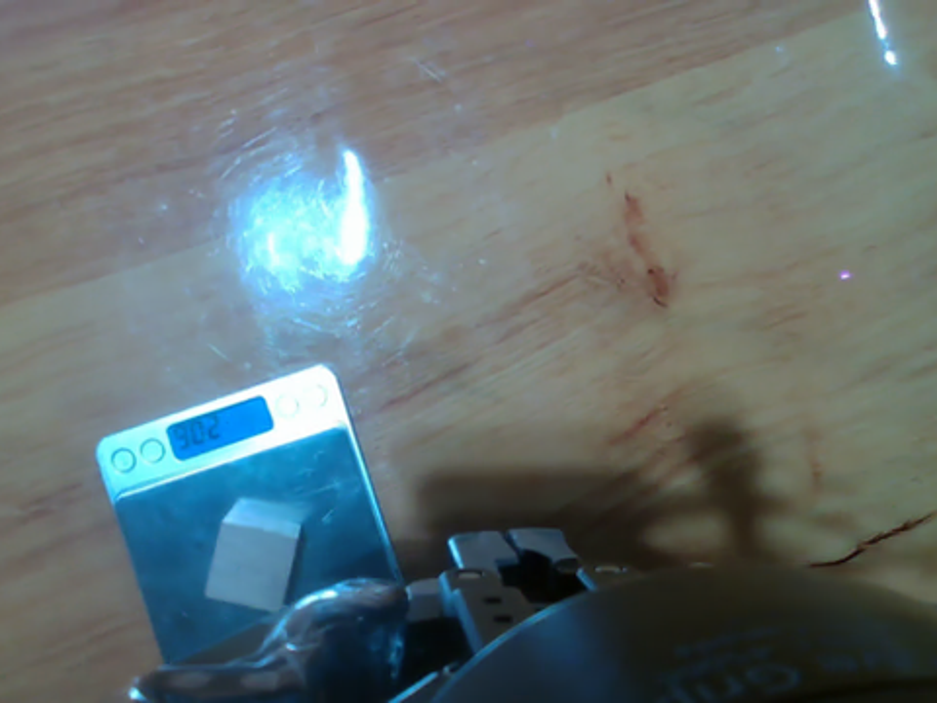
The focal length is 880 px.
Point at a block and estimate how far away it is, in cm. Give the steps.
Pixel: (260, 528)
Opposite edges: (243, 604), (266, 503)
Size in the image = sqrt((266 - 243)^2 + (604 - 503)^2) = 104 px
Real size: about 4.2 cm
Depth = focal length * real size / size in the image = 880 * 4.2 / 104 = 35.5 cm
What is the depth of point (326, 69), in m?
0.380
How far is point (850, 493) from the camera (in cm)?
38.2
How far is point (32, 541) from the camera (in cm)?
38.0
